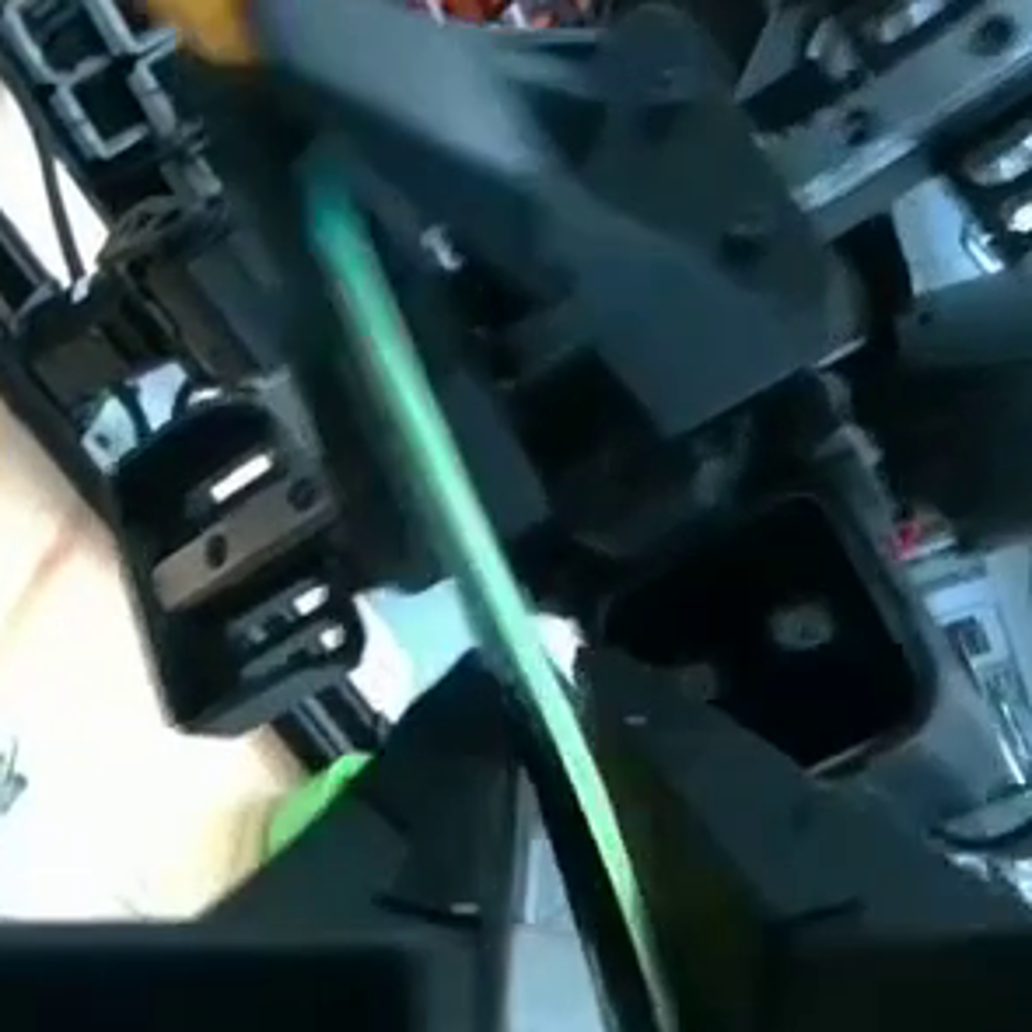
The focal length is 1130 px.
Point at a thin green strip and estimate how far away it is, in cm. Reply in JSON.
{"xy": [453, 512], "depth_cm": 10.8}
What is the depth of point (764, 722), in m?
0.171
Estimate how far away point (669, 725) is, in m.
0.087
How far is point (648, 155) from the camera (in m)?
0.155
